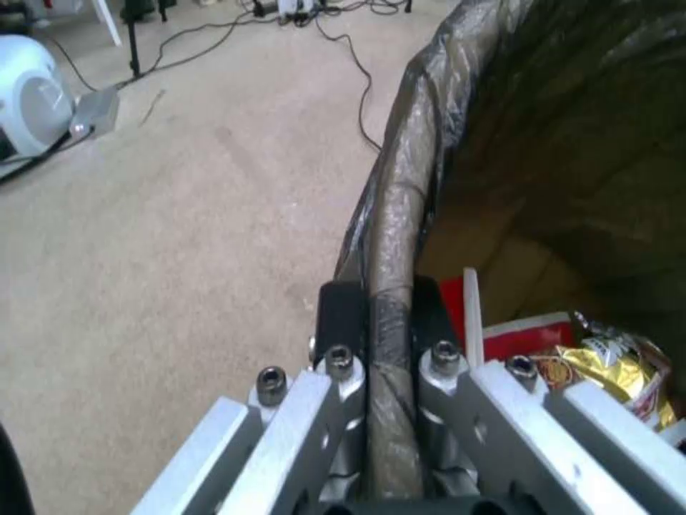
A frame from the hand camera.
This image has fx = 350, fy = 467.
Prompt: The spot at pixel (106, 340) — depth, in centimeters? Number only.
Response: 70.9

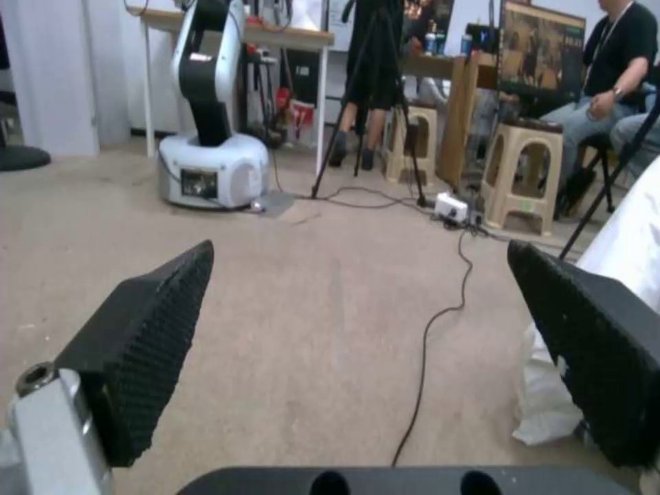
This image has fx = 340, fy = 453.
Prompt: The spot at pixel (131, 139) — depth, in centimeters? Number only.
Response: 244.9

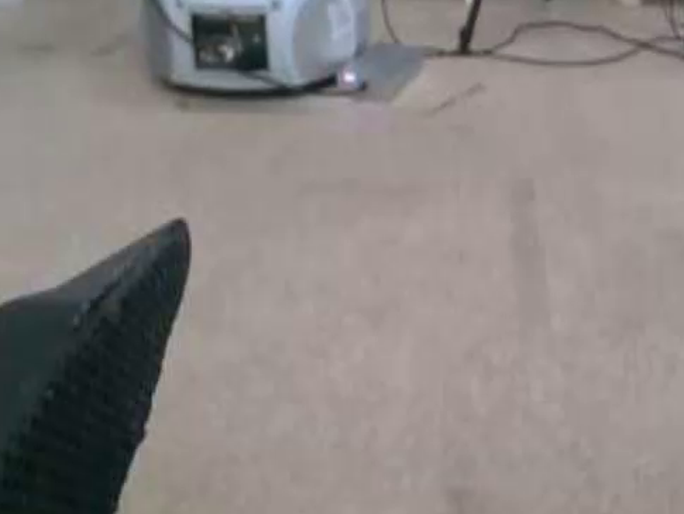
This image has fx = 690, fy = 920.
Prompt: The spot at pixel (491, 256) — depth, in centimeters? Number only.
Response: 107.4

